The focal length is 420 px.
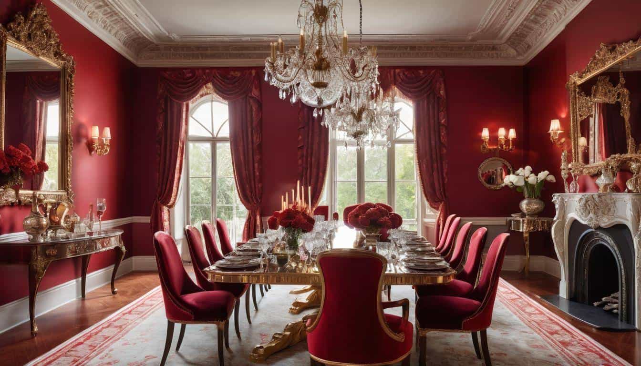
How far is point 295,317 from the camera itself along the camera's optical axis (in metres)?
4.14

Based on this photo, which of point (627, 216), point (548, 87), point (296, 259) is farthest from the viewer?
point (548, 87)

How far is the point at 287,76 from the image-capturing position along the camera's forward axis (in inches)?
150

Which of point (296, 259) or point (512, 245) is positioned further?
point (512, 245)

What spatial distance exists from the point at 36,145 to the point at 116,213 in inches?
80.8

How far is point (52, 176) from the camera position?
4.60 metres

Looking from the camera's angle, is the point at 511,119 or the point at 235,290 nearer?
the point at 235,290

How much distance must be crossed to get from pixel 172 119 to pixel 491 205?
206 inches

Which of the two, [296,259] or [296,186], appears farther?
[296,186]

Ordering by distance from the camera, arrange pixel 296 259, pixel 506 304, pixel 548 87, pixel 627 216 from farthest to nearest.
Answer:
pixel 548 87, pixel 506 304, pixel 627 216, pixel 296 259

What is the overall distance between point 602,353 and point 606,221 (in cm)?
146

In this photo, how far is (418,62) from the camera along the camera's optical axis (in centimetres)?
670

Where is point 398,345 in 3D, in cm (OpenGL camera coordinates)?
(43, -89, -230)

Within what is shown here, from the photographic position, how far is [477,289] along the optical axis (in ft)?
9.98

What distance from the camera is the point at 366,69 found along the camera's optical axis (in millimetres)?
3900

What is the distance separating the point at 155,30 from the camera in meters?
6.06

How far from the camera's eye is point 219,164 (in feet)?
23.0

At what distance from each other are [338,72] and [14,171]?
3.03 meters

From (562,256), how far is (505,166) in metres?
2.03

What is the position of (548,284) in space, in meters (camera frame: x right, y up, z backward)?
(2.97, -1.33, -5.46)

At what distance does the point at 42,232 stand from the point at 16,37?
1.90 m

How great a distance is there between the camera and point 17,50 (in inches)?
160

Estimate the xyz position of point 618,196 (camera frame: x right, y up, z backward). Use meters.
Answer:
(2.82, -0.12, -3.97)
